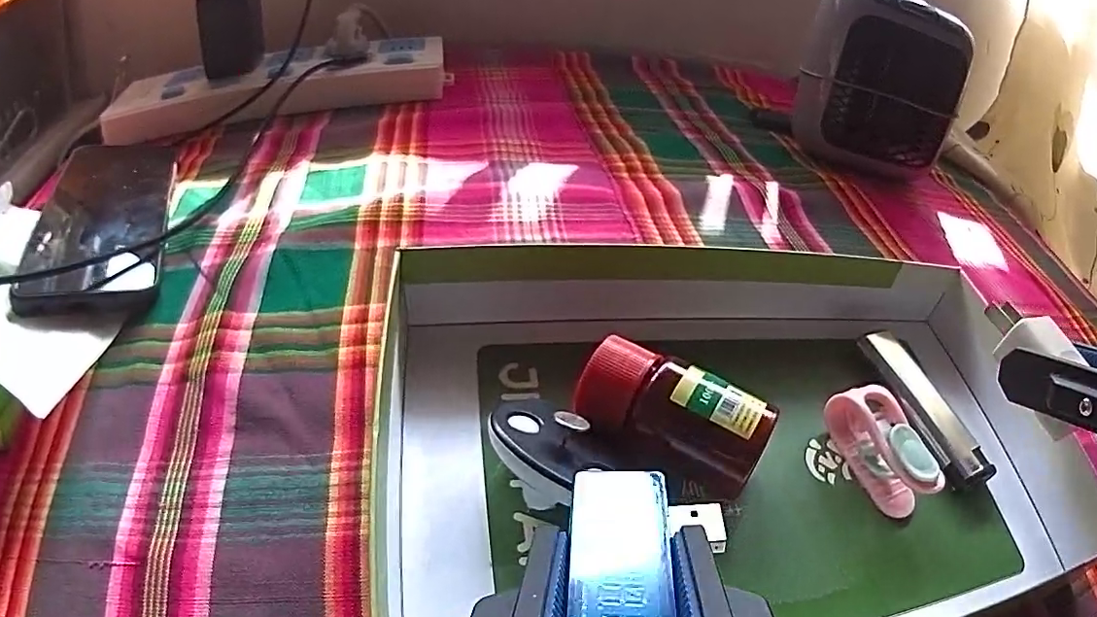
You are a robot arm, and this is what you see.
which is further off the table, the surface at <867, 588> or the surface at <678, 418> surface at <678, 418>
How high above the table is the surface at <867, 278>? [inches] 1.1
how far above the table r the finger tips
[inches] 1.4
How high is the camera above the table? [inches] 6.1
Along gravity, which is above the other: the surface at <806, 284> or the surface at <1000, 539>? surface at <806, 284>
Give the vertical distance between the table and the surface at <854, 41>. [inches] 3.6
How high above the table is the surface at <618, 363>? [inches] 1.2
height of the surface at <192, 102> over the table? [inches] 0.8
